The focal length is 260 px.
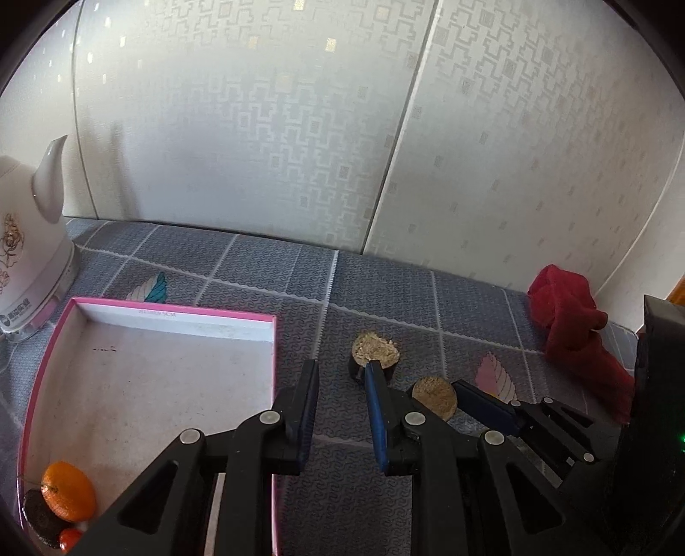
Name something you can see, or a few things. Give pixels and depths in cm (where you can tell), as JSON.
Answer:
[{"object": "orange mandarin", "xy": [69, 491]}, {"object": "small red fruit", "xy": [69, 539]}, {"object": "pink-rimmed white cardboard tray", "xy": [171, 314], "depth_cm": 15.3}]

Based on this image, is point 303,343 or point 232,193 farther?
point 232,193

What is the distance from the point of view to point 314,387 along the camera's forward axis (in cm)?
10.3

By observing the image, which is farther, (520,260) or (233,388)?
(520,260)

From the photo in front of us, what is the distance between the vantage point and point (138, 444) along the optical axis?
110mm

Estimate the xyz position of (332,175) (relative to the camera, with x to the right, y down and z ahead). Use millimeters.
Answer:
(-8, -109, 217)

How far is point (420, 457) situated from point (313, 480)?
0.317 feet

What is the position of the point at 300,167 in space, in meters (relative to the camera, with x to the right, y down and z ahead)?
(-0.036, -0.116, 0.212)

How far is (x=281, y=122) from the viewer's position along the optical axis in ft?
0.590

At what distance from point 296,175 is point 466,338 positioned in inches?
8.43

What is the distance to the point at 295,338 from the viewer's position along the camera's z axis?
18.9 cm

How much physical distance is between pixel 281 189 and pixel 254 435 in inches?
8.54

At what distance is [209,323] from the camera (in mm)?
162

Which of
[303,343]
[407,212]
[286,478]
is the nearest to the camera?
[286,478]

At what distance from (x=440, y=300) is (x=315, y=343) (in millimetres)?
133

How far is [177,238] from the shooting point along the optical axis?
0.234 meters

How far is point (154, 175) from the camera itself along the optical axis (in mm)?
211

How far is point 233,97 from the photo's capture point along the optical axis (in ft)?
0.525
